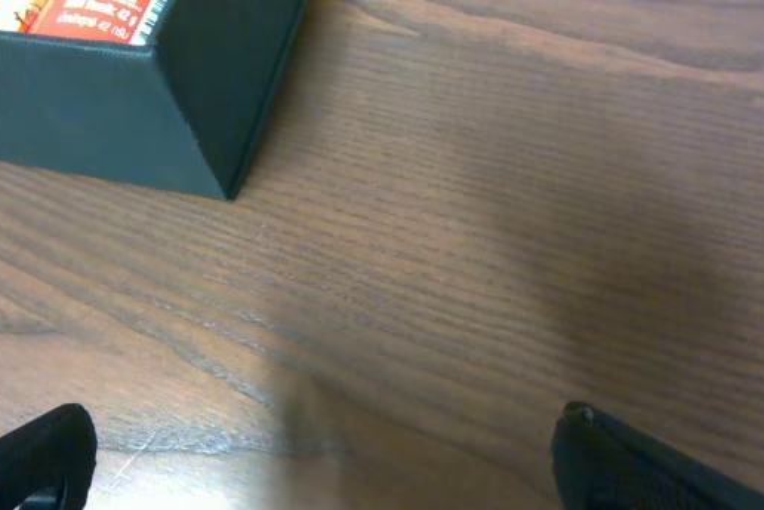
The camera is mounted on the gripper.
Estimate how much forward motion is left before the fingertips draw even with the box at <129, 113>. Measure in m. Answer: The box at <129, 113> is 0.089 meters ahead.
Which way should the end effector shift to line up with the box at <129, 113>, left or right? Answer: Hmm, left.
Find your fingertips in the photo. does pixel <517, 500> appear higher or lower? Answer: In the photo, pixel <517, 500> appears lower than the fingertips.
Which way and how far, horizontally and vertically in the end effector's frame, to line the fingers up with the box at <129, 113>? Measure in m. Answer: It's 0.061 meters to the left and 0.051 meters up in the gripper's frame.
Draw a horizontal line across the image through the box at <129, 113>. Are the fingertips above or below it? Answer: The fingertips appear below the box at <129, 113> in the image.
